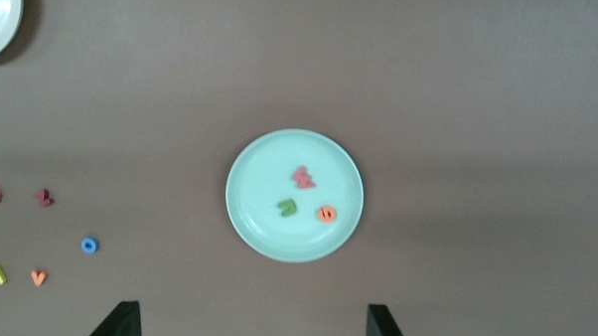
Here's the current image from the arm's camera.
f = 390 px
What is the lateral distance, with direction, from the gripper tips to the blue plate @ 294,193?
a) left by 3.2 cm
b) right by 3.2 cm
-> b)
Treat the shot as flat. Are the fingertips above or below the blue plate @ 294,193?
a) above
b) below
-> b)
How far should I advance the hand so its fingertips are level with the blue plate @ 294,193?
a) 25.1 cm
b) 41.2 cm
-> b)
